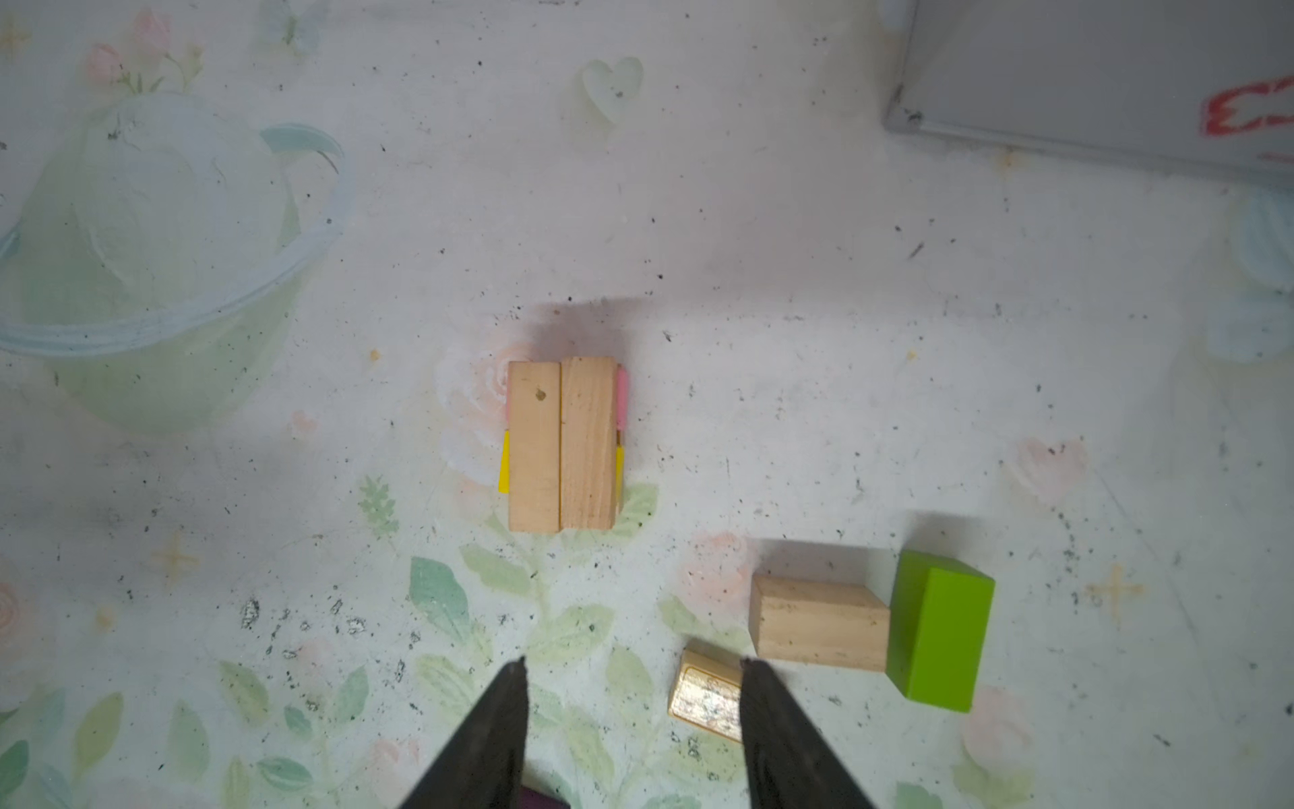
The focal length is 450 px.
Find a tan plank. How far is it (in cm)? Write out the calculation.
Position in the image: (532, 377)
Opposite edges: (509, 447), (560, 447)
Apparent span = 560 - 509 = 51 px
Actual span ~ 2.4 cm
Distance = focal length * actual span / apparent span = 450 * 2.4 / 51 = 21.2 cm
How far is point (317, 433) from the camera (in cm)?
27.1
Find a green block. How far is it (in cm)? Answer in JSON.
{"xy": [941, 602], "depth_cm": 21.2}
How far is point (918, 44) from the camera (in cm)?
21.1
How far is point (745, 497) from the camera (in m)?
0.247
